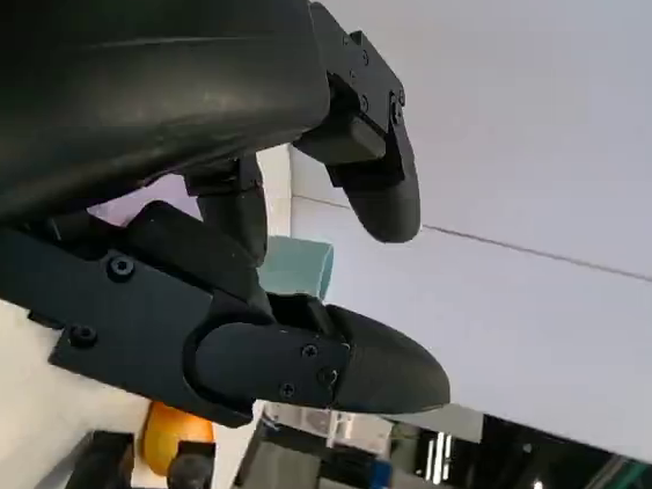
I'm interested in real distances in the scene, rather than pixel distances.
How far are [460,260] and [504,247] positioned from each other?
6.2 centimetres

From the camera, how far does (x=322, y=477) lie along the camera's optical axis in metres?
4.147

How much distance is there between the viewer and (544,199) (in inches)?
21.02

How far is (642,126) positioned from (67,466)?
580mm

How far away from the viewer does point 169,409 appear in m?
0.396

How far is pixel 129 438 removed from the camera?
33.5cm

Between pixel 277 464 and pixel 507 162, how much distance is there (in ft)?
11.266

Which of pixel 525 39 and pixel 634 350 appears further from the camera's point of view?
pixel 634 350

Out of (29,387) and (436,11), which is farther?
(436,11)

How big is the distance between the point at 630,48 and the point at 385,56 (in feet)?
0.782

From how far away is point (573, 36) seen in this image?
0.428 m

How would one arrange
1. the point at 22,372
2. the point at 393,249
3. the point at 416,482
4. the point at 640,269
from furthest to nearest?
the point at 416,482 > the point at 393,249 > the point at 640,269 > the point at 22,372

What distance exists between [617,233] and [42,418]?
1.912ft

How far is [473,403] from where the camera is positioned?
31.13 inches

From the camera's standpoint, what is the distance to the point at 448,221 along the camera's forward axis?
1.961ft

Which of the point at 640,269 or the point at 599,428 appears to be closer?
the point at 640,269

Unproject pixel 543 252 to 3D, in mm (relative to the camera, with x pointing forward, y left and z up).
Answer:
(575, -278, -10)

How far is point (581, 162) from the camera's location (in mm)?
493

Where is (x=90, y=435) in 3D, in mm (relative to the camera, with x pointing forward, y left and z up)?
(326, 167, -136)

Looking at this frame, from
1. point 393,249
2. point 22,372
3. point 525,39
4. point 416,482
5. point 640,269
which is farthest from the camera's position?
point 416,482

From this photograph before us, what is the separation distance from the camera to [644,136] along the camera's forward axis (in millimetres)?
454

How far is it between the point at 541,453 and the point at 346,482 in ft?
5.417

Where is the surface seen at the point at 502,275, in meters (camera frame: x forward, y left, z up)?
(0.617, -0.240, -0.042)
